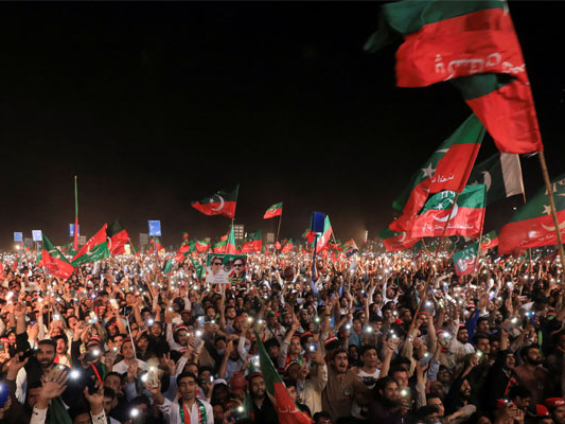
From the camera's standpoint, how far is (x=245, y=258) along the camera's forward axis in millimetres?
9619

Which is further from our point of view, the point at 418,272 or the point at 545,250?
the point at 545,250

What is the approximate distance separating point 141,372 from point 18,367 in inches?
54.2

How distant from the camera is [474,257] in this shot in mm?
10107

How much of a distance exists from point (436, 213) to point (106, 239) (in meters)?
9.96

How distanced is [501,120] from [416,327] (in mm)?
4215

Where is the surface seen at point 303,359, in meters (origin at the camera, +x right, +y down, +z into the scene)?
(0.30, 2.13, 6.08)

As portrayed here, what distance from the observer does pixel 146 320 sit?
26.2ft

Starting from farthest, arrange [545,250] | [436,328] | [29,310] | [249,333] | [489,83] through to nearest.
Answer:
1. [545,250]
2. [29,310]
3. [436,328]
4. [249,333]
5. [489,83]

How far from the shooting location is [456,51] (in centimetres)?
410

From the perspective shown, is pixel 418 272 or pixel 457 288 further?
pixel 418 272

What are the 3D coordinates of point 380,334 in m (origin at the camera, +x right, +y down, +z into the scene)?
(1.81, 2.28, 7.89)

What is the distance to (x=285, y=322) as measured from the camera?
8.30m

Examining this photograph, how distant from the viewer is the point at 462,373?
5.29m

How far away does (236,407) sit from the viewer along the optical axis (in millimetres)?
4754

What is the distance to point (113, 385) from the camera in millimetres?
4760

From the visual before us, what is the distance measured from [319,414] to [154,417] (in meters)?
1.86

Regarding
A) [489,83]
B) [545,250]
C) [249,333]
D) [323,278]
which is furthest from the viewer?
[545,250]

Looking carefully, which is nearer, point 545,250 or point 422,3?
point 422,3

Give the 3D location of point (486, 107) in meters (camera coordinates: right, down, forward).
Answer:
(1.96, -1.01, 4.10)

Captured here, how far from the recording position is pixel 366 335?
7.63 metres

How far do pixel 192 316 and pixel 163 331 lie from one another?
116 cm

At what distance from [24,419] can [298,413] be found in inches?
109
